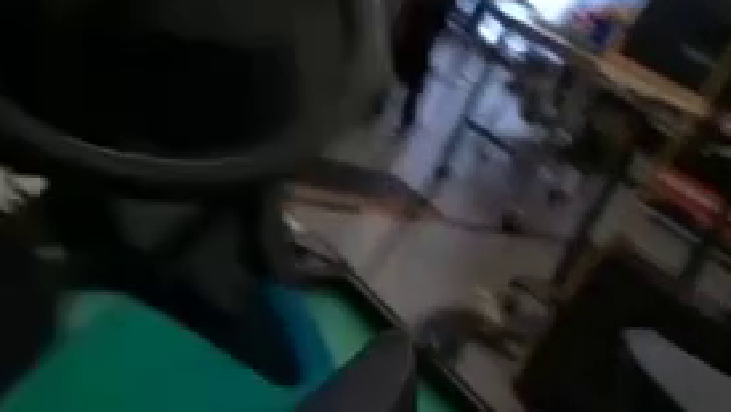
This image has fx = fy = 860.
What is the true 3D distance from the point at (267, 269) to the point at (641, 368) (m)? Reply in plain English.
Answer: It's about 0.167 meters.
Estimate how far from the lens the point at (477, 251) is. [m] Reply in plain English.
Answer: Maybe 3.689 meters.
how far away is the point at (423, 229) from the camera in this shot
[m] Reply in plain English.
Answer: It's 3.650 meters away.
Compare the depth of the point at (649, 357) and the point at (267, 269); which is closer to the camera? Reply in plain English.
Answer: The point at (649, 357) is closest.
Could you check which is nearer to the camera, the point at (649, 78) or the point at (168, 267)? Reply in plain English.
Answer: It looks like the point at (168, 267) is nearer.
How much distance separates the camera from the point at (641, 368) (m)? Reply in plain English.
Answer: That's 0.089 meters.
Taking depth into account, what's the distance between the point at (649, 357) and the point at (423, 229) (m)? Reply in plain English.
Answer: Just about 3.568 meters.
